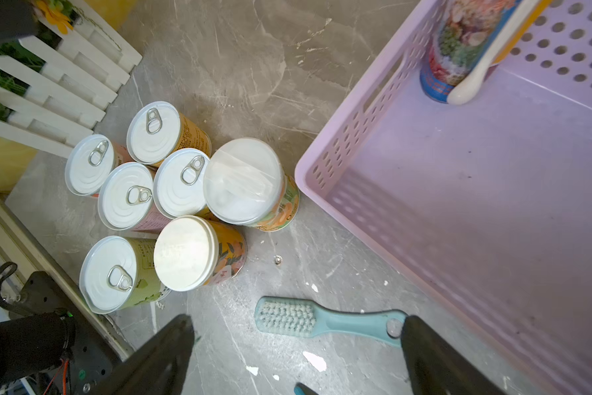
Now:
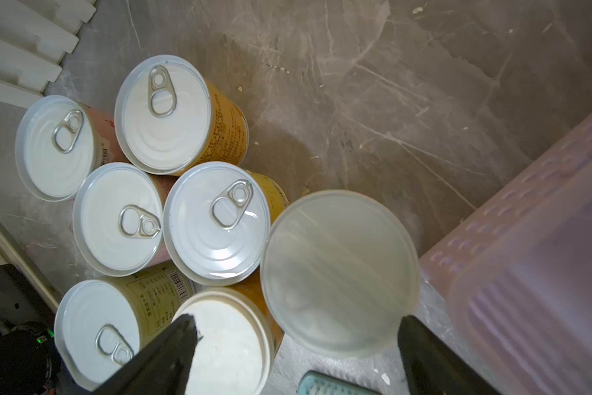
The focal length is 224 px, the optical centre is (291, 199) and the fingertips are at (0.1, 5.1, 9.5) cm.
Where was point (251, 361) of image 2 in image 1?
[203, 248]
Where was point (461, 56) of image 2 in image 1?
[327, 79]
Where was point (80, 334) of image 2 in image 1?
[97, 278]
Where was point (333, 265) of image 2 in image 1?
[238, 173]
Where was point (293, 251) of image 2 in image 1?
[219, 171]
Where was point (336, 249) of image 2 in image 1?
[241, 165]
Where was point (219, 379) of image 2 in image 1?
[184, 266]
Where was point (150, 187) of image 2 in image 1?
[146, 172]
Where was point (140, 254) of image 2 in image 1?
[138, 214]
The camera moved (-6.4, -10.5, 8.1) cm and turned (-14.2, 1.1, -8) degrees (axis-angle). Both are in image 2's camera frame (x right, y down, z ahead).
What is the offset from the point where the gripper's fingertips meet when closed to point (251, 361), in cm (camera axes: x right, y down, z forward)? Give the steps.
Same point in image 1: (203, 248)
Lens distortion: small
Corrected for the turn = (203, 248) rotated by (14.2, -1.1, 8) degrees = (197, 179)
Disparity in y = 179 - 361 = -182 px
Pixels from centre = 179 - 199 = -20 px
Depth = (focal length × move down - pixels from centre × move ahead) / disparity = (224 × (-10.5) - (-20) × 8.1) / (-182) = (-2352 - (-162)) / (-182) = -2190 / (-182) = 12.0 cm
Right of the camera ≈ -2.1 cm
Down from the camera ≈ 8.1 cm
From the fingertips = (right, down, depth) - fingertips = (-2.1, 8.1, 12.0) - (0.1, 5.1, 9.5) = (-2.2, 3.0, 2.5) cm
Is that point where the fingertips would close? no
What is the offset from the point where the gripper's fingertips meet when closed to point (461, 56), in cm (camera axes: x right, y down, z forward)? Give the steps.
Same point in image 1: (327, 79)
Lens distortion: small
Corrected for the turn = (327, 79) rotated by (14.2, -1.1, 8) degrees = (353, 3)
Disparity in x = 353 - 461 = -108 px
Pixels from centre = 353 - 291 = 62 px
Depth = (focal length × move right - pixels from centre × move ahead) / disparity = (224 × (-6.4) - 62 × 8.1) / (-108) = (-1433.6 - 502.2) / (-108) = -1935.8 / (-108) = 17.9 cm
Right of the camera ≈ 13.6 cm
Down from the camera ≈ -10.7 cm
From the fingertips = (right, down, depth) - fingertips = (13.6, -10.7, 17.9) - (0.1, 5.1, 9.5) = (13.5, -15.8, 8.4) cm
Is that point where the fingertips would close? no
